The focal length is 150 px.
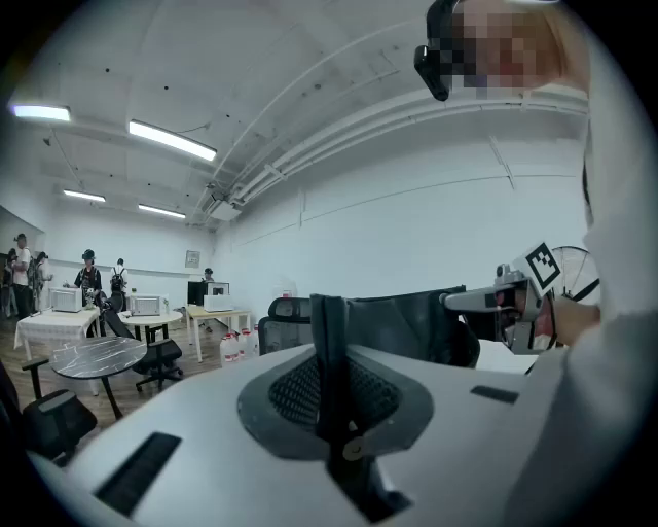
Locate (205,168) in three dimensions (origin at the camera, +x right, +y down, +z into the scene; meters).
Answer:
(-2.505, -1.941, 2.338)

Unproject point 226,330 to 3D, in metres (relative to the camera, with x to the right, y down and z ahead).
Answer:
(-2.790, 1.814, 3.592)

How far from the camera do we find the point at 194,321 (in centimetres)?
189.2

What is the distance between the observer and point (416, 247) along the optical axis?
53.64 inches

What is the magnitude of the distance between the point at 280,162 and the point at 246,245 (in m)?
2.179

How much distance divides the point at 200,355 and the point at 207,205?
125.68 inches

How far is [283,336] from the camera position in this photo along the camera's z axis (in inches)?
41.81

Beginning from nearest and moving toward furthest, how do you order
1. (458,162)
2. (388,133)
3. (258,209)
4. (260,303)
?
1. (458,162)
2. (388,133)
3. (260,303)
4. (258,209)

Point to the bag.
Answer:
(327, 341)

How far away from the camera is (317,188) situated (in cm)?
219.8

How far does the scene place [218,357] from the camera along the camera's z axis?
2.118 metres

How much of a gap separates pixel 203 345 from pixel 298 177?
3.785 meters

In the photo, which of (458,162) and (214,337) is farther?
(214,337)

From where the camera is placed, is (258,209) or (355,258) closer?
(355,258)

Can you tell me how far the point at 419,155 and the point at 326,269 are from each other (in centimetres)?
173.8

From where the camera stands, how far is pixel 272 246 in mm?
2666

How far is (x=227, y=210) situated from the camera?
3.163 m

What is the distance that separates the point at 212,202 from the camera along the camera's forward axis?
111.04 inches
